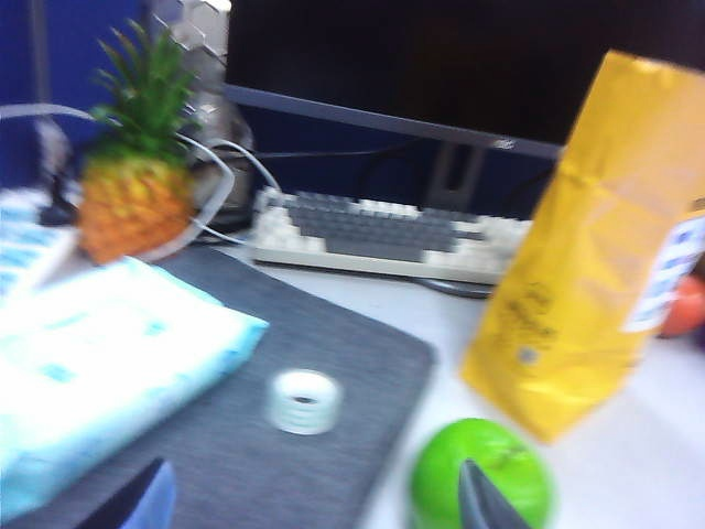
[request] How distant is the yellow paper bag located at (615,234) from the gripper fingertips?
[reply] 0.291 m.
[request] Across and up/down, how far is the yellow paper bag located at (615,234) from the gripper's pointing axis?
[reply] 0.169 m right, then 0.059 m down.
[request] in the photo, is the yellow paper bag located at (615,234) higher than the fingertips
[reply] Yes.
